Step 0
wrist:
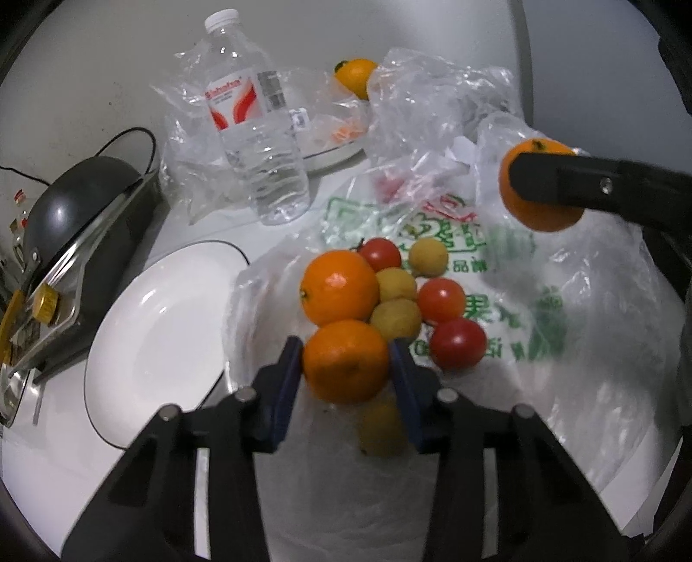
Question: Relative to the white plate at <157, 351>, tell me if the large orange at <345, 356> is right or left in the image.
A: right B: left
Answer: A: right

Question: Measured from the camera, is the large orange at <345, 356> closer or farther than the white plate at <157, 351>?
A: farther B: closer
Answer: B: closer

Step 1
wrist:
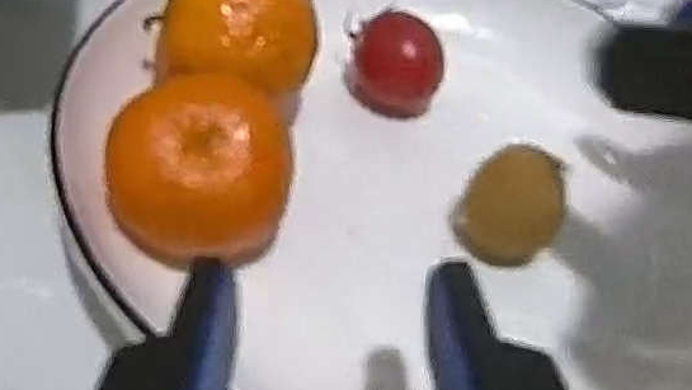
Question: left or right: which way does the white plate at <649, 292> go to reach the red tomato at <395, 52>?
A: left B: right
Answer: A: left

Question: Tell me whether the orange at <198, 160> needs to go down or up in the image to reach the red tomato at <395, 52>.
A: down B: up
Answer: B: up

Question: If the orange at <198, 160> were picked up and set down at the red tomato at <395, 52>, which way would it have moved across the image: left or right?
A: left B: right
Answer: B: right

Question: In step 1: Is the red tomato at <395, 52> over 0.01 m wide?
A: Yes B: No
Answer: A: Yes

